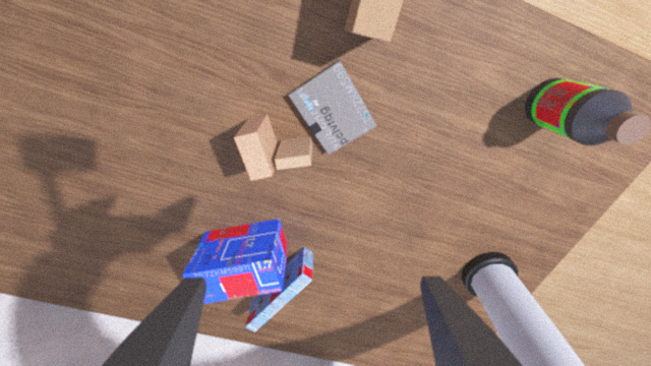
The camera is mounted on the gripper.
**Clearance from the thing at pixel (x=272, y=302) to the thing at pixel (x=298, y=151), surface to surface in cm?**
17.5 centimetres

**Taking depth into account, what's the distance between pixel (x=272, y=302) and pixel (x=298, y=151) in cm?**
25.4 centimetres

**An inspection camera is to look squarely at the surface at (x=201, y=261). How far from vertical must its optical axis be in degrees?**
90 degrees

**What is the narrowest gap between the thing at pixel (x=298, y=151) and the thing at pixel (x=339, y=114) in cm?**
0.8 centimetres

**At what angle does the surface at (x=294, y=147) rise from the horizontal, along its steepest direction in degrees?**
90 degrees

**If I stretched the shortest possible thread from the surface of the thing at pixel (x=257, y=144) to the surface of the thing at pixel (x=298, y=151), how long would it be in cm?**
0.5 centimetres

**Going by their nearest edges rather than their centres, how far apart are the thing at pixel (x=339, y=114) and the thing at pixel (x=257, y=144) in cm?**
3.9 centimetres

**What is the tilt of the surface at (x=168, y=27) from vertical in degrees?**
90 degrees

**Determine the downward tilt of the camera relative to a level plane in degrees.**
63 degrees

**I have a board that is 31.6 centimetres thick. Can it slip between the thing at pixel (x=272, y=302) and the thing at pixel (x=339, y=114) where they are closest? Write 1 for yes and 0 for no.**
0

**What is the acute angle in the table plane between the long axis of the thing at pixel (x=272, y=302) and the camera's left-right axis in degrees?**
50 degrees

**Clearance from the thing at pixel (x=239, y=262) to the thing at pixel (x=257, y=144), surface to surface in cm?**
10.8 centimetres

